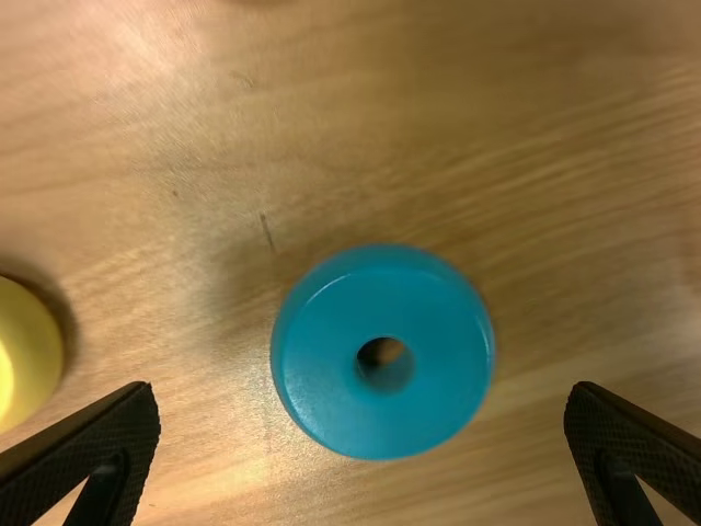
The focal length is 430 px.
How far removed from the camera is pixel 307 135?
121 millimetres

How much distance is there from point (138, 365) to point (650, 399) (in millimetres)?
167

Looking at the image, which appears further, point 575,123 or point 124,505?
point 575,123

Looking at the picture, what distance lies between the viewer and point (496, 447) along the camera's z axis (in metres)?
0.143

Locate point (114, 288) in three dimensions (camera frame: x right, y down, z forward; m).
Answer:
(-0.072, 0.008, 0.128)

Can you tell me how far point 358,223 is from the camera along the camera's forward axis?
0.416 feet

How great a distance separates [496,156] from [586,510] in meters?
0.127

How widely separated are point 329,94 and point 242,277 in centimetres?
5.9

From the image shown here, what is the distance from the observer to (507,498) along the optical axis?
0.147 m

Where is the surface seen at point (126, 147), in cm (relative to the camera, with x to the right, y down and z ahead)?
(-6.4, -3.2, 12.0)

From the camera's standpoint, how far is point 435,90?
120mm

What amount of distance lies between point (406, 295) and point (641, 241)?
0.259ft

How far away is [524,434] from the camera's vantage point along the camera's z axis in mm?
142

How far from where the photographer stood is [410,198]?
126mm

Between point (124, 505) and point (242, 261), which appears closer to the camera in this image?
point (124, 505)

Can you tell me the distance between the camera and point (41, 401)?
0.122 meters

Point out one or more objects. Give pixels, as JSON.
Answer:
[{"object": "yellow ring", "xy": [23, 356]}, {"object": "light blue ring", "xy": [382, 352]}]
